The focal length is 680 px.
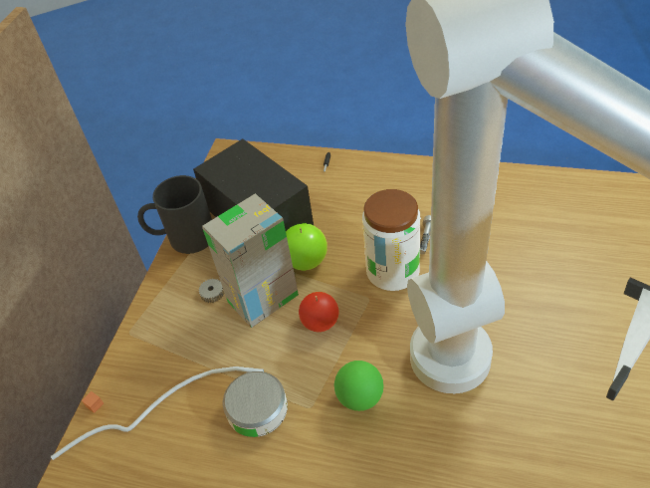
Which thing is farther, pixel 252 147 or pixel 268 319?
pixel 252 147

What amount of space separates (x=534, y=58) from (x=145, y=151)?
190.6 cm

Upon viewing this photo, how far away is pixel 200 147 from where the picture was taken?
2.273 m

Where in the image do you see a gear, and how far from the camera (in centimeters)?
(211,291), 107.5 centimeters

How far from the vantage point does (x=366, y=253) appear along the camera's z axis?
1025mm

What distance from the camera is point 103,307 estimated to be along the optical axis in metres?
1.603

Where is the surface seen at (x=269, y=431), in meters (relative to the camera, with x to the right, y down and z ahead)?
(-0.075, 0.251, 0.913)

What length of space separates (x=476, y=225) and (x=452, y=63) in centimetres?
22.3

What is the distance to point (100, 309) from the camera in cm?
159.1

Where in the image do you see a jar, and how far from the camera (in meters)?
(391, 238), 0.960 meters

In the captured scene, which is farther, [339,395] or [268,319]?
[268,319]

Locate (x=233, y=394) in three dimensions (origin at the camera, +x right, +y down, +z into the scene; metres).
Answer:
(-0.124, 0.205, 0.924)

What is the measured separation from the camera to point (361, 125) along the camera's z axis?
2268 mm

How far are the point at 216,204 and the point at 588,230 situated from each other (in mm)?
616

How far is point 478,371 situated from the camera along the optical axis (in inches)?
35.93

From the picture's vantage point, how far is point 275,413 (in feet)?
2.957

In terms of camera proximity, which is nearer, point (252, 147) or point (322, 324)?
point (322, 324)

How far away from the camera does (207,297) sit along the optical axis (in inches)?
42.03

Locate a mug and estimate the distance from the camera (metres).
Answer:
(181,219), 1.087 metres

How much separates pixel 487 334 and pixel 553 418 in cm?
13.9

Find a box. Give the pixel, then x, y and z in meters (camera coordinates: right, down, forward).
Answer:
[252, 259], at (-0.101, 0.021, 0.944)
